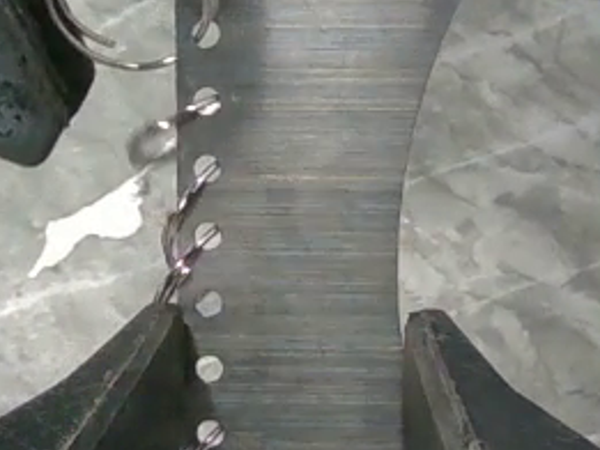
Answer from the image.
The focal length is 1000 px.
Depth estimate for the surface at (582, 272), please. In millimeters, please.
247
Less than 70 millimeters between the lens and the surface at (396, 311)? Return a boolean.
False
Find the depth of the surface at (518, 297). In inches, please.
9.8
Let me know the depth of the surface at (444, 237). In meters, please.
0.256
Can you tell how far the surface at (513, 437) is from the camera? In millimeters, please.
93
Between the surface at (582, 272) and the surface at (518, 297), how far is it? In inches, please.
0.7
